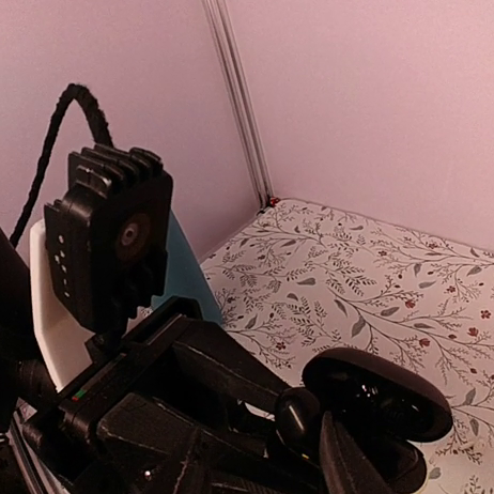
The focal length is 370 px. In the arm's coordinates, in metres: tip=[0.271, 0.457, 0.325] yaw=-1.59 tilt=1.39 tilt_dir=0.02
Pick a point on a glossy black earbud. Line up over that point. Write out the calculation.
Glossy black earbud: at (298, 418)
Where the gripper would land: (273, 455)
Gap right in the picture ~ 0.011 m
Gap up in the picture ~ 0.004 m
Picture right, in the arm's axes = (cos(yaw), sin(yaw)) = (cos(-1.59), sin(-1.59)) = (-0.019, -1.000)
Picture up, in the arm's axes = (-sin(yaw), cos(yaw)) = (1.000, -0.019)
Move = gap right * picture right + gap up * picture up = 0.011 * (-0.019, -1.000) + 0.004 * (1.000, -0.019) = (0.004, -0.011) m
Target = tip + move = (0.271, 0.457) + (0.004, -0.011) = (0.275, 0.446) m
Distance to move = sqrt(0.004**2 + (-0.011)**2) = 0.012 m
Already lined up (within 0.02 m)? 0.012 < 0.02, so yes
